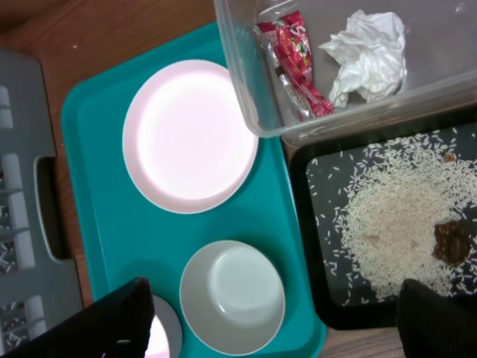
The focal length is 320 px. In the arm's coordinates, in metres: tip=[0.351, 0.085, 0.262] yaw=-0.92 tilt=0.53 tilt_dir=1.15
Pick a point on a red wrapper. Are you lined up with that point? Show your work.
Red wrapper: at (286, 31)
Spot straight below the gripper: (340, 216)
Error right in the picture ≈ -0.057 m
Error up in the picture ≈ 0.204 m
Picture right, in the arm's axes = (cos(yaw), sin(yaw)) = (cos(-0.92), sin(-0.92)) = (0.606, -0.796)
Picture up, in the arm's axes = (-sin(yaw), cos(yaw)) = (0.796, 0.606)
Move = error right * picture right + error up * picture up = -0.057 * (0.606, -0.796) + 0.204 * (0.796, 0.606) = (0.128, 0.169) m
New position = tip + move = (0.351, 0.085) + (0.128, 0.169) = (0.479, 0.254) m
Distance to move = sqrt(0.128^2 + 0.169^2) = 0.212 m
Lined up (within 0.02 m)? 0.212 >= 0.02, so no
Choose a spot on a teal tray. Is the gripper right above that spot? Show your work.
Teal tray: at (142, 239)
Spot straight below the gripper: (340, 216)
Error right in the picture ≈ -0.259 m
Error up in the picture ≈ -0.038 m
Picture right, in the arm's axes = (cos(yaw), sin(yaw)) = (cos(-0.92), sin(-0.92)) = (0.606, -0.796)
Picture up, in the arm's axes = (-sin(yaw), cos(yaw)) = (0.796, 0.606)
Move = error right * picture right + error up * picture up = -0.259 * (0.606, -0.796) + (-0.038) * (0.796, 0.606) = (-0.187, 0.183) m
New position = tip + move = (0.351, 0.085) + (-0.187, 0.183) = (0.164, 0.268) m
Distance to move = sqrt((-0.187)^2 + 0.183^2) = 0.262 m
Lined up (within 0.02 m)? 0.262 >= 0.02, so no
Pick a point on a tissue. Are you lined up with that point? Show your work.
Tissue: at (366, 48)
Spot straight below the gripper: (340, 216)
Error right in the picture ≈ 0.028 m
Error up in the picture ≈ 0.162 m
Picture right, in the arm's axes = (cos(yaw), sin(yaw)) = (cos(-0.92), sin(-0.92)) = (0.606, -0.796)
Picture up, in the arm's axes = (-sin(yaw), cos(yaw)) = (0.796, 0.606)
Move = error right * picture right + error up * picture up = 0.028 * (0.606, -0.796) + 0.162 * (0.796, 0.606) = (0.146, 0.076) m
New position = tip + move = (0.351, 0.085) + (0.146, 0.076) = (0.497, 0.161) m
Distance to move = sqrt(0.146^2 + 0.076^2) = 0.165 m
Lined up (within 0.02 m)? 0.165 >= 0.02, so no
